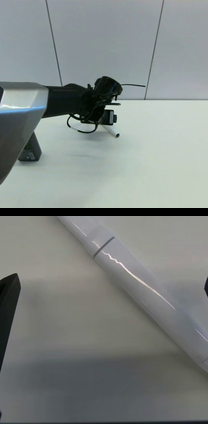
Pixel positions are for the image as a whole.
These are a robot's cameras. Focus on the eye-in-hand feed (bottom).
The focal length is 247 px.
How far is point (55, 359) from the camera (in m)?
0.148
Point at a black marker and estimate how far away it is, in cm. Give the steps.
Location: (139, 286)
Opposite edges: (143, 310), (166, 287)
Span in the image = sqrt((166 - 143)**2 + (310 - 287)**2) = 33 px
Real span ~ 1.8 cm
Depth = focal length * real span / span in the image = 247 * 1.8 / 33 = 13.5 cm
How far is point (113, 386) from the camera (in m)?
0.147
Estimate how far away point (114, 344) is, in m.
0.148
